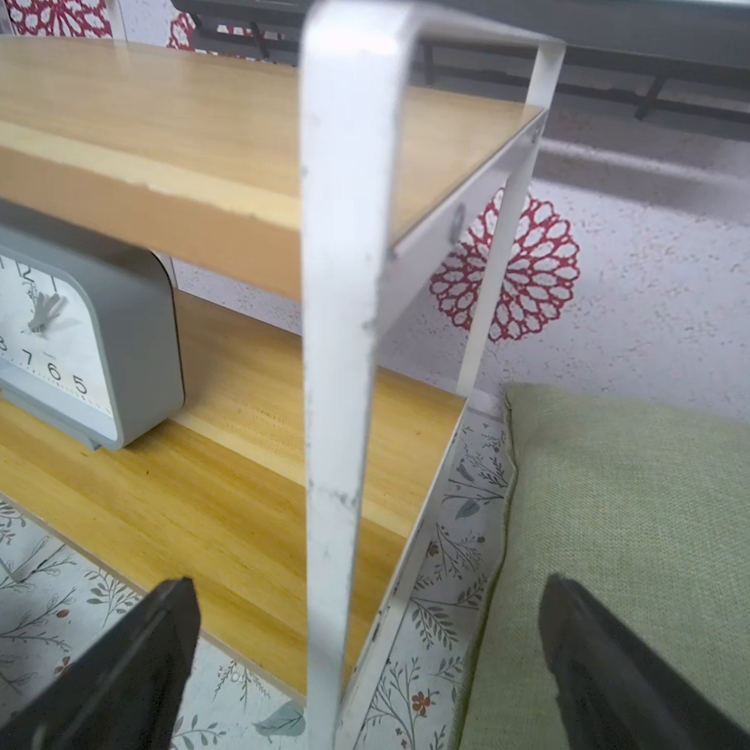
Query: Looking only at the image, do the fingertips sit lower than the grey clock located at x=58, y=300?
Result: Yes.
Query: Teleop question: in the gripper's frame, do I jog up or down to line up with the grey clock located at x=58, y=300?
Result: Up.
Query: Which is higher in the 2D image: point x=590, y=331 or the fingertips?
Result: Point x=590, y=331.
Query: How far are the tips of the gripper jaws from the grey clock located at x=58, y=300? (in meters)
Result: 0.215 m.
